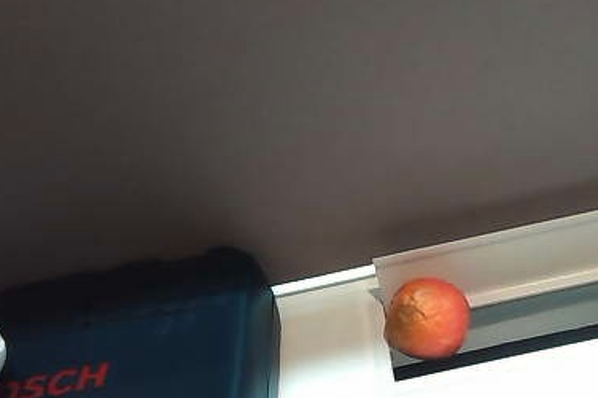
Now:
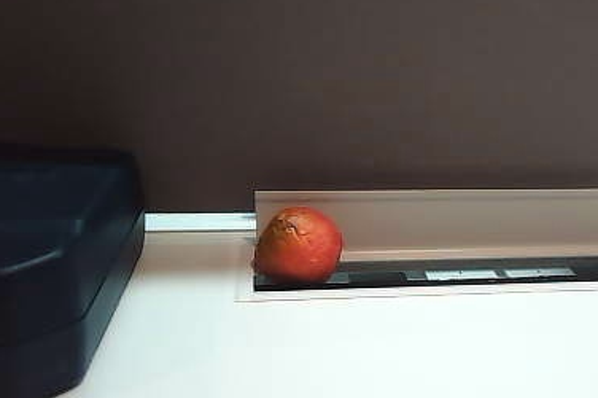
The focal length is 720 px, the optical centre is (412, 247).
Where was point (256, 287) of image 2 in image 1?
[395, 370]
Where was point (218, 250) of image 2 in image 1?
[349, 316]
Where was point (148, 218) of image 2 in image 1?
[276, 288]
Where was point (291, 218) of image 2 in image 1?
[415, 299]
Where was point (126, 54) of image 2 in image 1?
[220, 162]
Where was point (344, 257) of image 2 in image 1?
[472, 304]
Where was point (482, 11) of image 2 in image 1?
[584, 28]
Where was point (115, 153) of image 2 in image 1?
[234, 256]
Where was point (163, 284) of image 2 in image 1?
[307, 372]
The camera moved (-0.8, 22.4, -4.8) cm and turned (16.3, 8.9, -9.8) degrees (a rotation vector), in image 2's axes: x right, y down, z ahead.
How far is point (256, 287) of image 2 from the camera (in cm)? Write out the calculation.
In image 1: (395, 370)
Lens distortion: small
Corrected for the turn = (395, 370) rotated by (-16.3, -8.9, 9.8) degrees = (232, 586)
Parallax in y = 586 - 287 = 299 px
Pixels from centre = 586 - 247 = 339 px
Depth = (focal length * move down - pixels from centre * move ahead) / parallax = (720 * 22.4 - 339 * (-4.8)) / 299 = (16128 - (-1627.2)) / 299 = 17755.2 / 299 = 59.4 cm
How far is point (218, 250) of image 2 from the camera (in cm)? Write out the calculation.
In image 1: (349, 316)
Lens distortion: small
Corrected for the turn = (349, 316) rotated by (-16.3, -8.9, 9.8) degrees = (194, 516)
Parallax in y = 516 - 250 = 266 px
Pixels from centre = 516 - 247 = 269 px
Depth = (focal length * move down - pixels from centre * move ahead) / parallax = (720 * 22.4 - 269 * (-4.8)) / 266 = (16128 - (-1291.2)) / 266 = 17419.2 / 266 = 65.5 cm
